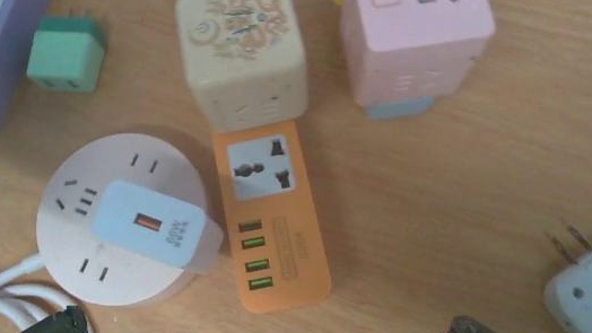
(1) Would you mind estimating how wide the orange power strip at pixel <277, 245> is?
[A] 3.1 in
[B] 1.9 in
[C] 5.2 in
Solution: B
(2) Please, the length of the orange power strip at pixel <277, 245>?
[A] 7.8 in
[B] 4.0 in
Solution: B
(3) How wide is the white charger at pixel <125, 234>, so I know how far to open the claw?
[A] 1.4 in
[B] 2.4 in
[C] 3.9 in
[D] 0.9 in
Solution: C
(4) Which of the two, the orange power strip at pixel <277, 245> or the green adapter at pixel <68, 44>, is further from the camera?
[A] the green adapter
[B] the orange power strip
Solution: A
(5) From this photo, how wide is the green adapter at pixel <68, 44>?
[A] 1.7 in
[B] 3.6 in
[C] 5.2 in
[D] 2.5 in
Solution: A
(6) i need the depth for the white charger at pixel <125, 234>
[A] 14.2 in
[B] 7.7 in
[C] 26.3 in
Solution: B
